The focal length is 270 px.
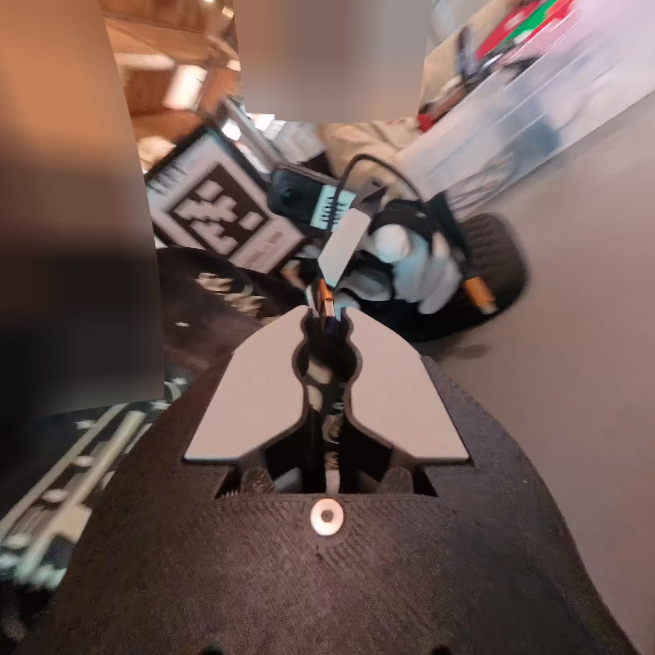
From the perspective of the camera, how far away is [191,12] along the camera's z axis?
10.638ft

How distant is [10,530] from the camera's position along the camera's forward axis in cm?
16.5

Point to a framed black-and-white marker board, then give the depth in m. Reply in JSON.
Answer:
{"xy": [219, 216], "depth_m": 0.570}

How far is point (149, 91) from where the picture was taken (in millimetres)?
3379

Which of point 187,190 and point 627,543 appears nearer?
point 627,543

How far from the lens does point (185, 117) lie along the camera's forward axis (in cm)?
399.3

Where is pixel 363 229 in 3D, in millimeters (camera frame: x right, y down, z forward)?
(21, -55, 156)

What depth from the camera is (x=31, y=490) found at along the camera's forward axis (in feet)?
0.585

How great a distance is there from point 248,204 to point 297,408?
1.984ft

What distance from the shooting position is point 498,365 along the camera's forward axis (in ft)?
0.629

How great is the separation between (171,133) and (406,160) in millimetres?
4775

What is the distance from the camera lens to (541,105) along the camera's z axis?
304 millimetres

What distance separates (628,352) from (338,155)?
2.621 ft

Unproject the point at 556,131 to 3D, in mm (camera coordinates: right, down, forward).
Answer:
(266, -228, 319)

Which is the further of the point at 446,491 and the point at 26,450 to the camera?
the point at 26,450

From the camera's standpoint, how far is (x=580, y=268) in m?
0.200

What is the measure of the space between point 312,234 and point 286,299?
0.877 feet

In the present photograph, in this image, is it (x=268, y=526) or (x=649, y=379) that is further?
(x=649, y=379)
